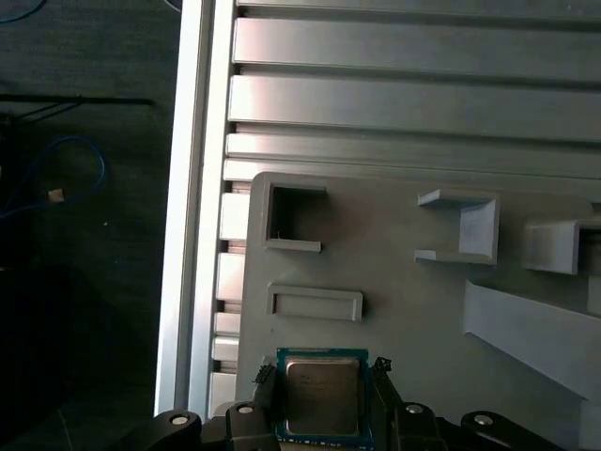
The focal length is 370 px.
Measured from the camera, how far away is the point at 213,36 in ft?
0.84

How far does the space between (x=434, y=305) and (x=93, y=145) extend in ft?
3.93

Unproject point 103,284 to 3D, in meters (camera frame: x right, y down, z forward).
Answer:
(-0.593, 0.162, 1.121)

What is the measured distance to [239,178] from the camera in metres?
0.25

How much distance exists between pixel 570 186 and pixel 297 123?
7.26 inches

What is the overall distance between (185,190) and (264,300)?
9.1cm

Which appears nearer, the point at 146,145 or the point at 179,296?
the point at 179,296

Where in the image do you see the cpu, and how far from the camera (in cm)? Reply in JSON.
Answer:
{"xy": [320, 401], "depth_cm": 14.9}

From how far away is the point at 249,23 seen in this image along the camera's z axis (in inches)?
9.94

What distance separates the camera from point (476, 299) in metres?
0.23

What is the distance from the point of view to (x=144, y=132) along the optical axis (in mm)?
1130

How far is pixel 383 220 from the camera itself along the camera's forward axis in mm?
239

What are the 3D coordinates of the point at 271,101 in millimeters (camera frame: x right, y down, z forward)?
(-18, -87, 251)

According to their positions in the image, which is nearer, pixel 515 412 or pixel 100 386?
pixel 515 412

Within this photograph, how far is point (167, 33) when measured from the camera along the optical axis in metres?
1.13

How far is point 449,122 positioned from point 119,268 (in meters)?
1.10

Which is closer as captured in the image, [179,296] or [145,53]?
[179,296]

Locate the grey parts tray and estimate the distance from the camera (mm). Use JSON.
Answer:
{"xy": [413, 315], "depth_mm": 237}

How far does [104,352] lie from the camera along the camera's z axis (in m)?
1.12
